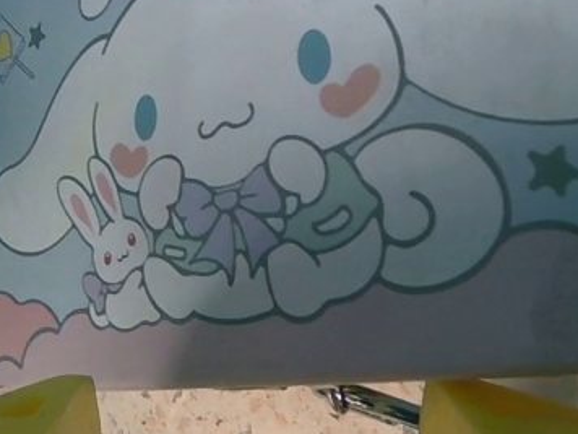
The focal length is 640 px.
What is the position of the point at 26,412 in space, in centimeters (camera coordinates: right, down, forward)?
(-3.3, 2.4, 7.9)

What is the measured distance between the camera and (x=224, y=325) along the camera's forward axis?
9.7cm

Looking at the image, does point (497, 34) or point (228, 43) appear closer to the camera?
point (497, 34)

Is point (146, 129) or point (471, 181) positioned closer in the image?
point (471, 181)

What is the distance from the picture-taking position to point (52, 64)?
125mm

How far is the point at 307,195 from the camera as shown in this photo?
0.090m

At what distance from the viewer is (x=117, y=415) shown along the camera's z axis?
21.1 cm

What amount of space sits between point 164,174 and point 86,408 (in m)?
0.039

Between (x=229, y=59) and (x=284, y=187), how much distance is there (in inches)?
0.93

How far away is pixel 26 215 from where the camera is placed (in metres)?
0.127

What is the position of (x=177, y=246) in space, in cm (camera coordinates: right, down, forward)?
(-1.8, 0.5, 10.3)

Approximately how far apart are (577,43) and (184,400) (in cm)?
15.8

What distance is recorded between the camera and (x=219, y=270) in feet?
0.322

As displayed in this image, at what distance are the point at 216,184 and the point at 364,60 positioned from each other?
0.030 meters

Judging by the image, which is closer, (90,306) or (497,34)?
(497,34)

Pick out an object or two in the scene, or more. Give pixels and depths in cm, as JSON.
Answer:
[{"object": "padlock", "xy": [370, 402], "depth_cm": 16.0}, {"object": "Cinnamoroll-print tin", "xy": [377, 99], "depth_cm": 8.5}]

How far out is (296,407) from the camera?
175 millimetres

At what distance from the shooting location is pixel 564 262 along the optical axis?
72mm
